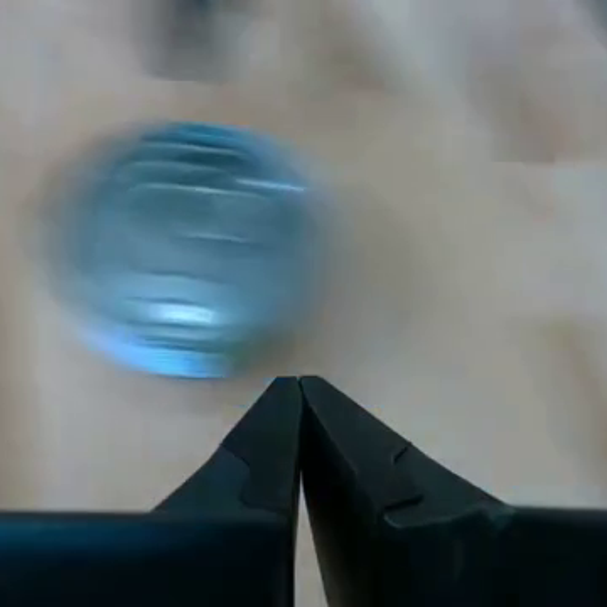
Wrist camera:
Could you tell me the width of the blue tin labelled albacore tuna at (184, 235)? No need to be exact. ~101 mm
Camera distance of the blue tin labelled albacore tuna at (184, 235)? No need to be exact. ~210 mm
